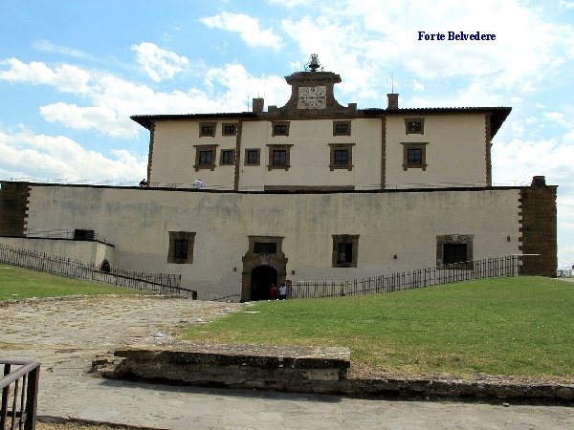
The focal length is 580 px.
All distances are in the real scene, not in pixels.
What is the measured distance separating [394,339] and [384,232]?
23.6 meters

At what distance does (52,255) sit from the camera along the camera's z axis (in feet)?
106

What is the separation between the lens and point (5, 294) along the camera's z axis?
18.1 m

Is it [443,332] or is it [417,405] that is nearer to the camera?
[417,405]

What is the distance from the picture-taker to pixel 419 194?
1299 inches

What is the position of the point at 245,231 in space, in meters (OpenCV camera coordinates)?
(-2.48, 1.00, 34.80)

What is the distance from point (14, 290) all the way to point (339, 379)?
16.2 metres

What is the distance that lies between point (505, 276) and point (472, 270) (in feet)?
10.5

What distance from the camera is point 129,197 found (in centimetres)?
3585

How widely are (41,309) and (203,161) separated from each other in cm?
2707

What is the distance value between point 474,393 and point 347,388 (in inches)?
57.7

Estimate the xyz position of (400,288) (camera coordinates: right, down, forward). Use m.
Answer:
(6.16, 3.97, 31.86)

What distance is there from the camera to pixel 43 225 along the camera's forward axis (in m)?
36.1

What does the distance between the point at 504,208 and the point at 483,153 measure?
26.7 feet

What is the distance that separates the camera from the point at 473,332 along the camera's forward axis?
1065 centimetres

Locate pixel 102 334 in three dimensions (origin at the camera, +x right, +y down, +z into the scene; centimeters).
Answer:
(-361, 235, 1137)

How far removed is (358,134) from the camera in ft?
134

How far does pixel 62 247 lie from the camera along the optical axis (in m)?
32.3

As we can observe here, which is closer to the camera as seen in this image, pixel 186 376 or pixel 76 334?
pixel 186 376

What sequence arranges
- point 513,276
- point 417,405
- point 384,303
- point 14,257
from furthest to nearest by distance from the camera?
point 14,257, point 513,276, point 384,303, point 417,405

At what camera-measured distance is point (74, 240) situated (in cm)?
3255

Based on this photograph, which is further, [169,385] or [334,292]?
[334,292]

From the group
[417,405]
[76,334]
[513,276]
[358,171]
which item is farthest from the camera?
[358,171]
